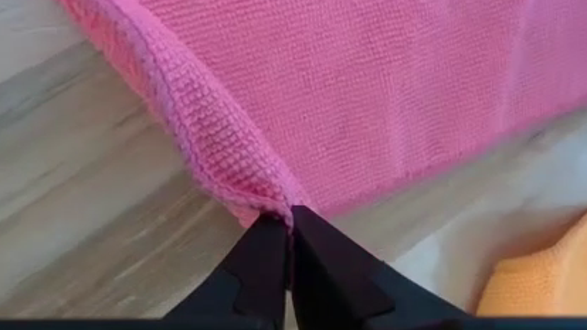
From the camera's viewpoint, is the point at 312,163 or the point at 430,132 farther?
the point at 430,132

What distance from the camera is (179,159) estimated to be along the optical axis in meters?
0.145

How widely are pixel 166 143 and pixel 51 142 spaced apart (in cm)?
3.4

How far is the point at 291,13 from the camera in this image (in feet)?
0.491

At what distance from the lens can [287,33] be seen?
0.151m

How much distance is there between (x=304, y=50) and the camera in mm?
155

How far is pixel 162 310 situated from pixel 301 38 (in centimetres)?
10.4

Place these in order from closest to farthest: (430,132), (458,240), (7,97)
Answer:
(7,97) → (430,132) → (458,240)

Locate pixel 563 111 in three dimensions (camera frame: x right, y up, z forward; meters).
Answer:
(0.120, 0.024, 0.218)

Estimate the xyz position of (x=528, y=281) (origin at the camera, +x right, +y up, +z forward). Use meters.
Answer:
(0.095, -0.047, 0.201)

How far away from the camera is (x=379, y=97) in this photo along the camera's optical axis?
0.171 meters

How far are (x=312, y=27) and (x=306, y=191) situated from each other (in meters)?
0.057

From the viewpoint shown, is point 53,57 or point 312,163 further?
point 312,163

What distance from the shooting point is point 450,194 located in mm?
200

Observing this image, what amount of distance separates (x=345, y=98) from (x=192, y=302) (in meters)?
0.115

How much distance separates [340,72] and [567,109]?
0.120 meters

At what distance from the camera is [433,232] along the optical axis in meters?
0.201

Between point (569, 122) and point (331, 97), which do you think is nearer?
point (331, 97)

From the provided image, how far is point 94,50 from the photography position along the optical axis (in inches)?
4.97

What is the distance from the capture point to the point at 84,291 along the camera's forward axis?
0.465 ft

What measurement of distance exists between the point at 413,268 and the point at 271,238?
0.129 metres

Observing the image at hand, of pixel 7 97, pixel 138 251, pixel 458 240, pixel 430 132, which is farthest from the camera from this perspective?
pixel 458 240

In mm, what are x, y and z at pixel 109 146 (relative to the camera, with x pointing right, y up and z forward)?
(-56, 6, 135)
